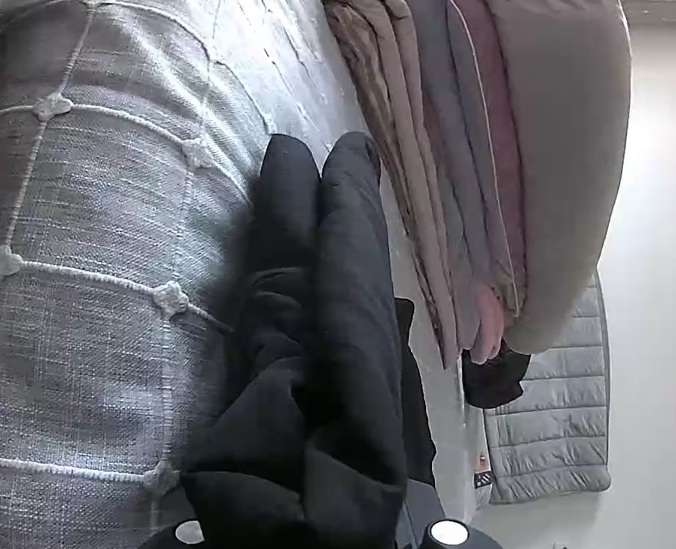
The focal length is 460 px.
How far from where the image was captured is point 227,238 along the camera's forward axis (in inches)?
8.25

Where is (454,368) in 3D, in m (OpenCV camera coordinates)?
(0.308, 0.241, 1.165)

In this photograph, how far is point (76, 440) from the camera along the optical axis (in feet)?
0.41

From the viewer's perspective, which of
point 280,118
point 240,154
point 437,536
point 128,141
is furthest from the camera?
point 280,118

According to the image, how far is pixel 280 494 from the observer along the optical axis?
74 mm

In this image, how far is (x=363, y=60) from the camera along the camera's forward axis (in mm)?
596

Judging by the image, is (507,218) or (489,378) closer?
(507,218)

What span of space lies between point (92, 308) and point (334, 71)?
18.91 inches

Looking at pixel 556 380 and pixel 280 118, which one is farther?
pixel 556 380

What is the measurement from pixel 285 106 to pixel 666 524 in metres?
2.43

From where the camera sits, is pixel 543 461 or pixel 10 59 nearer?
pixel 10 59

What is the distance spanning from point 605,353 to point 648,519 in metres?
0.86

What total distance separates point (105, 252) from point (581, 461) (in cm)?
215.6

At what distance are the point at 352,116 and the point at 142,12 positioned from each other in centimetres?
42.2

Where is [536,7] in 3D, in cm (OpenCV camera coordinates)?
(27.0, -37.1, 50.9)

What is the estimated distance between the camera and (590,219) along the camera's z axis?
760 millimetres

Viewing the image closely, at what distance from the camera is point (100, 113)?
0.511 ft

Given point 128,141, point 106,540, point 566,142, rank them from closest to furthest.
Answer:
point 106,540 → point 128,141 → point 566,142

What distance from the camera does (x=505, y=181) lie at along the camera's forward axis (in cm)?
76.1

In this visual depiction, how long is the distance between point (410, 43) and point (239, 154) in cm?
47.2

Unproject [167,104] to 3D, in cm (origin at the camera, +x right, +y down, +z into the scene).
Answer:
(-7.1, -7.5, 18.0)

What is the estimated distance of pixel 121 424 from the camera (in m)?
0.14

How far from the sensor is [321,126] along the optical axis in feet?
1.40
